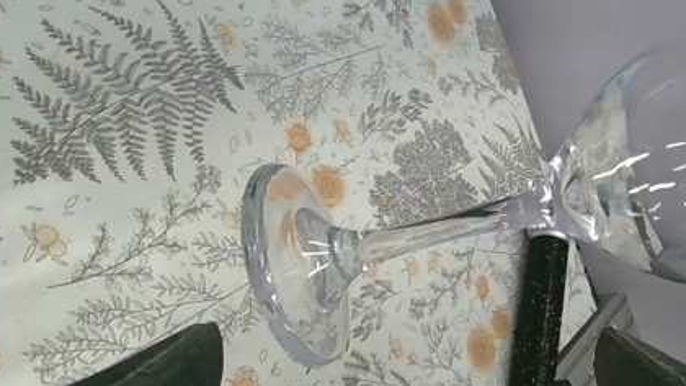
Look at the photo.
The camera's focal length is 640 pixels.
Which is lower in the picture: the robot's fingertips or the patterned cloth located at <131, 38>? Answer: the robot's fingertips
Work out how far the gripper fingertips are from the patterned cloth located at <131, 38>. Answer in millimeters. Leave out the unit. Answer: 303
